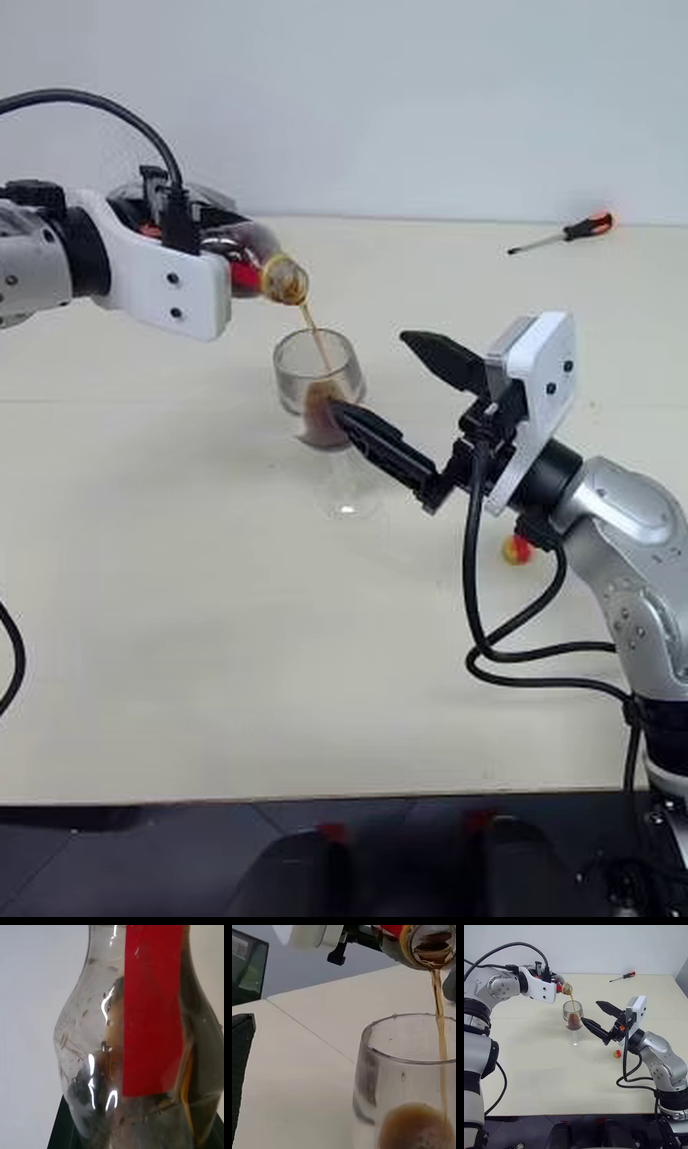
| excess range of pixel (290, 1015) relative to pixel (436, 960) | 444 mm |
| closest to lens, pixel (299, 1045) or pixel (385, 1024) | Pixel (385, 1024) |
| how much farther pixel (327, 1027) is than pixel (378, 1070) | 379 mm |
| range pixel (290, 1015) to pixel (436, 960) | 464 mm |
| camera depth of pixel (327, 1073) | 470 mm |
